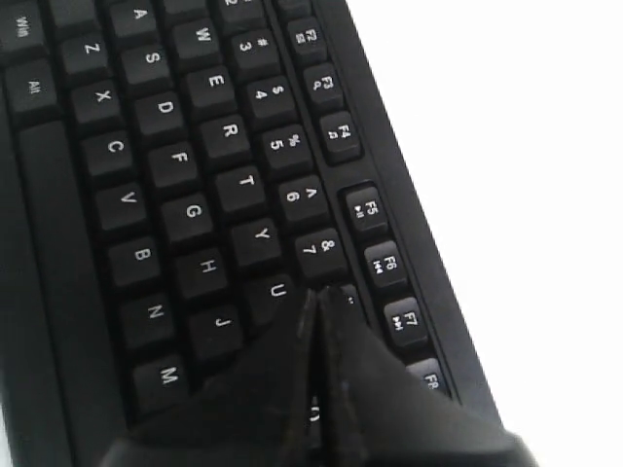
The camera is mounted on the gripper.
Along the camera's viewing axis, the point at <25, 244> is 15.2 centimetres out.
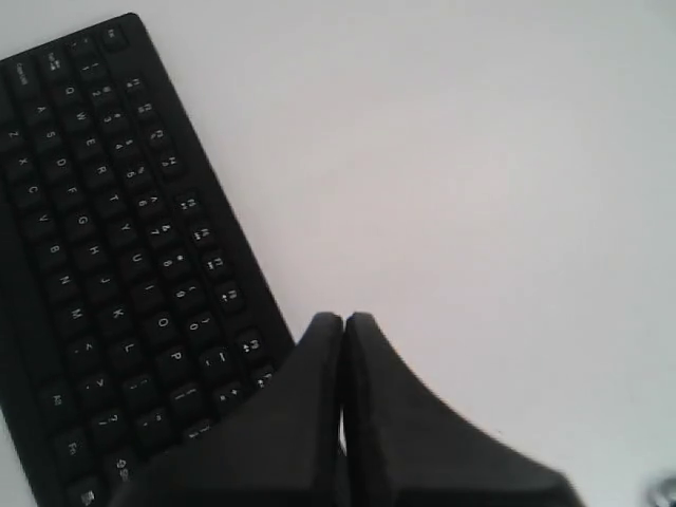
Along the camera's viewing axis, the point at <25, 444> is 25.1 centimetres out.
